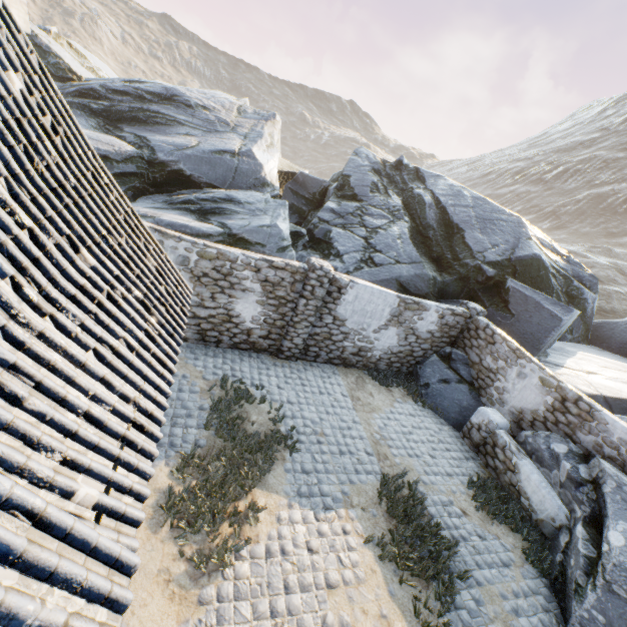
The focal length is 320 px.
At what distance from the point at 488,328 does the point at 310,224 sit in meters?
8.67

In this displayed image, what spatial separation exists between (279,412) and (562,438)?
7222mm

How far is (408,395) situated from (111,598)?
393 inches

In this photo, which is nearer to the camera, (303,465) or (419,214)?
(303,465)

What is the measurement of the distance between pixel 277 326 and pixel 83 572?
7879 millimetres

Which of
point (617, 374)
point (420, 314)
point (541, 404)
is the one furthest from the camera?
point (617, 374)

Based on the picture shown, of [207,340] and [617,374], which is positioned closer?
[207,340]

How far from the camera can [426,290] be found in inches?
508

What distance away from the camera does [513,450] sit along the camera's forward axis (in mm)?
8465

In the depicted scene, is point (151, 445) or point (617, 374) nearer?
point (151, 445)

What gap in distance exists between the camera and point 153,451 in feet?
9.29

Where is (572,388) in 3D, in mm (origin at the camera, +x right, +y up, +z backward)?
(6718, -1927, -8276)

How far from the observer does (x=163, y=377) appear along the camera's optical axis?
3547mm

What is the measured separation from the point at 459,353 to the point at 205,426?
28.2 ft

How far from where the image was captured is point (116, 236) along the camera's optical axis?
3.94 m

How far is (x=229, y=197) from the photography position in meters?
13.6

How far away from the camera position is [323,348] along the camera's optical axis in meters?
10.3

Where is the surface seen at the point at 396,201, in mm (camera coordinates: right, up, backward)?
(4088, 5534, -15787)

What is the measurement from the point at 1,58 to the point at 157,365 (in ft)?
10.9

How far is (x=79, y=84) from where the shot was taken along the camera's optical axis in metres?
18.0

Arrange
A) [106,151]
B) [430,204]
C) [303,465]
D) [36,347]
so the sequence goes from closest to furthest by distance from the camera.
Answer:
[36,347] < [303,465] < [106,151] < [430,204]

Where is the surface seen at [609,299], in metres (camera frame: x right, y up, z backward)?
(24.29, 1.14, -26.13)

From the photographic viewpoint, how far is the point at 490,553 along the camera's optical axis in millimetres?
6661
